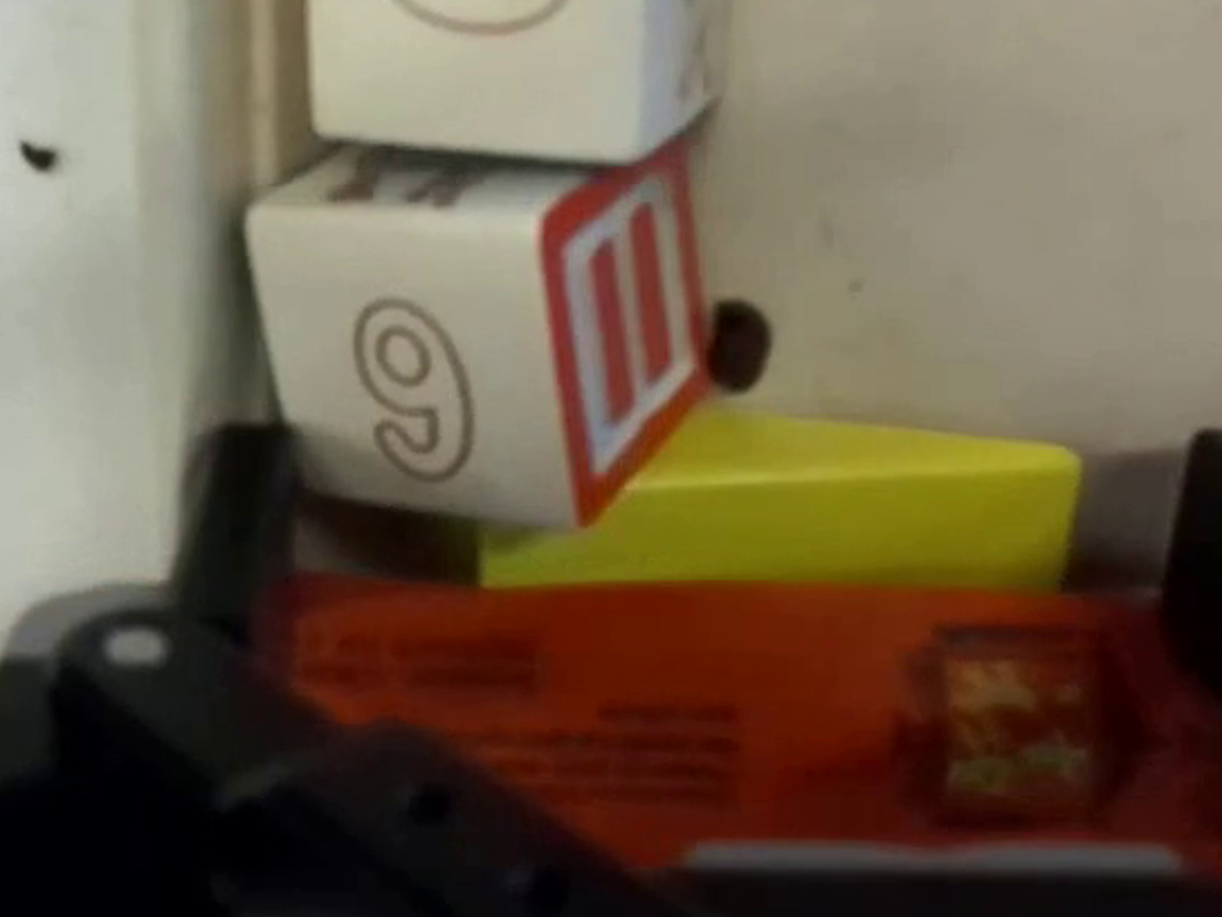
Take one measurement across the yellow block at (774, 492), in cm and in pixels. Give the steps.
True span: about 1.6 cm
Edges: (774, 414), (774, 580)
Apparent span = 580 - 414 = 166 px
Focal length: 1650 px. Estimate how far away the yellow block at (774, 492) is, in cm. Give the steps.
Distance from the camera = focal length * true span / apparent span = 1650 * 1.6 / 166 = 15.9 cm
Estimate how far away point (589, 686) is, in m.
0.154
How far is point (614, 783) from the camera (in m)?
0.153
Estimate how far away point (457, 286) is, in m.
0.137
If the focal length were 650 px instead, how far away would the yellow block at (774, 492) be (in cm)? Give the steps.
Distance from the camera = focal length * true span / apparent span = 650 * 1.6 / 166 = 6.3 cm
